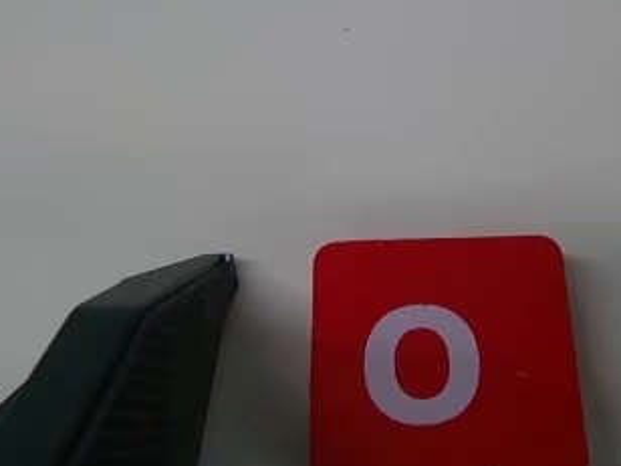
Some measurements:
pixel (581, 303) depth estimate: 4.0 in
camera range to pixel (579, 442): 3.3 in
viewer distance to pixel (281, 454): 3.9 in
